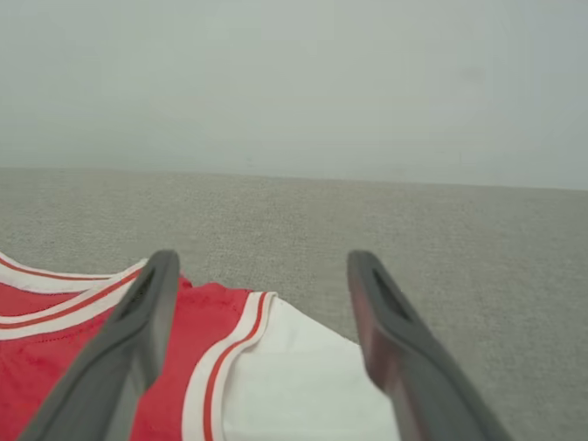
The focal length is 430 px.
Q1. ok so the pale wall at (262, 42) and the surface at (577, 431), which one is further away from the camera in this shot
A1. Given the pale wall at (262, 42) and the surface at (577, 431), the farther one from the lens is the pale wall at (262, 42).

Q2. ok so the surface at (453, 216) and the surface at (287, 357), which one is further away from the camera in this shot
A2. Given the surface at (453, 216) and the surface at (287, 357), the farther one from the lens is the surface at (453, 216).

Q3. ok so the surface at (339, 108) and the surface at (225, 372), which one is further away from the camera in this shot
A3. Given the surface at (339, 108) and the surface at (225, 372), the farther one from the lens is the surface at (339, 108).

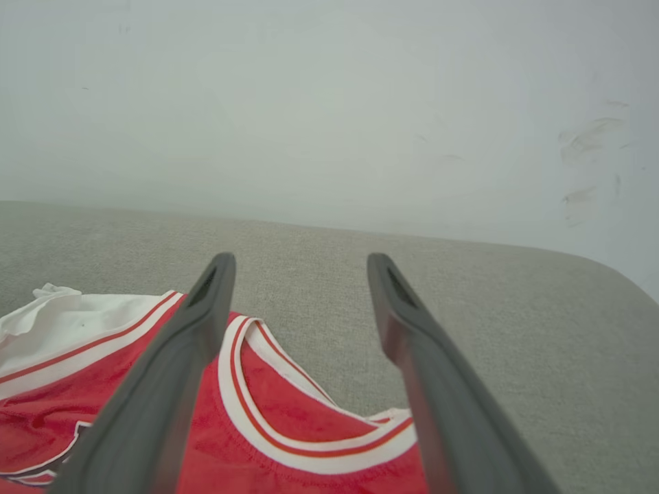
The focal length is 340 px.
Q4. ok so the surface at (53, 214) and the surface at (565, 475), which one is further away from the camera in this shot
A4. Given the surface at (53, 214) and the surface at (565, 475), the farther one from the lens is the surface at (53, 214).

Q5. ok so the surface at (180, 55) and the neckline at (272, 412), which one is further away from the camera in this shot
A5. Given the surface at (180, 55) and the neckline at (272, 412), the farther one from the lens is the surface at (180, 55).

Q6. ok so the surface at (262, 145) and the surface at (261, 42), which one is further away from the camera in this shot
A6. Given the surface at (262, 145) and the surface at (261, 42), the farther one from the lens is the surface at (262, 145).

